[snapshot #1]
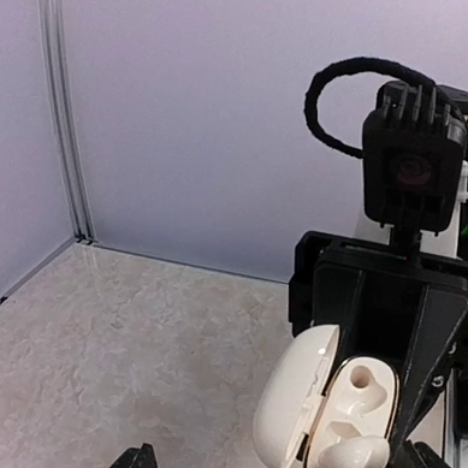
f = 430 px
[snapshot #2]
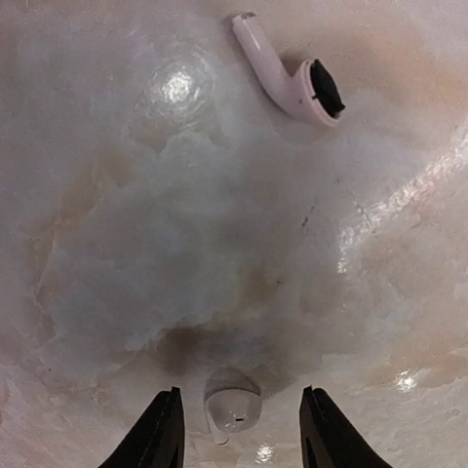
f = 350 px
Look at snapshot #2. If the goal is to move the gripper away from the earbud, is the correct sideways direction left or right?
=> left
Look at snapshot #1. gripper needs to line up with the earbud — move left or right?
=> right
